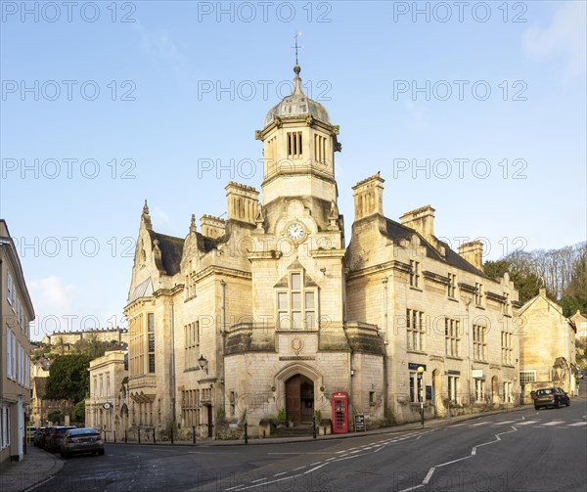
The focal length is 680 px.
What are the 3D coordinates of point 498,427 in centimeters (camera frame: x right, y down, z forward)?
(855, 759, 2855)

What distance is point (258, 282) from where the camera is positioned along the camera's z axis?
37594 millimetres

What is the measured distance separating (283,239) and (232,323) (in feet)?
20.3

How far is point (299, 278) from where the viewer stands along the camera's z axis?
1459 inches

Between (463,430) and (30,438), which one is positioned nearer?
(463,430)

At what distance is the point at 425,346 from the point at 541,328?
28707 millimetres

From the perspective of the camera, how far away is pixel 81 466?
2380 centimetres

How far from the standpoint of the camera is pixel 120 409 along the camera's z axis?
55.8 metres

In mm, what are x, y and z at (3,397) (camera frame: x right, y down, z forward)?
(-9880, 5165, 23312)

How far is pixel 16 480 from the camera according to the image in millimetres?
19172

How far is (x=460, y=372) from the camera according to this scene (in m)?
45.6

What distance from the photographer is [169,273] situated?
49.3 m

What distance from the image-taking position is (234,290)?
40875mm

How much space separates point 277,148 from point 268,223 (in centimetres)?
466

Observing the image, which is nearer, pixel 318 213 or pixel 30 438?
pixel 318 213

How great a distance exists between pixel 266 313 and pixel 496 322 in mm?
22201

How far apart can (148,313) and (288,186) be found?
16055mm

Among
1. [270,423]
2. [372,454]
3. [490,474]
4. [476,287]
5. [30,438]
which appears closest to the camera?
[490,474]

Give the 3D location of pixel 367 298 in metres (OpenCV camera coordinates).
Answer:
(4.46, 3.19, 41.31)

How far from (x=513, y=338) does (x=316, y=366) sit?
2505cm

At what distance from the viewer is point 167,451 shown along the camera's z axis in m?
29.0

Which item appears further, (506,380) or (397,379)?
(506,380)

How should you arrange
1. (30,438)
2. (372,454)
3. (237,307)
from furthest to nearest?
(30,438)
(237,307)
(372,454)
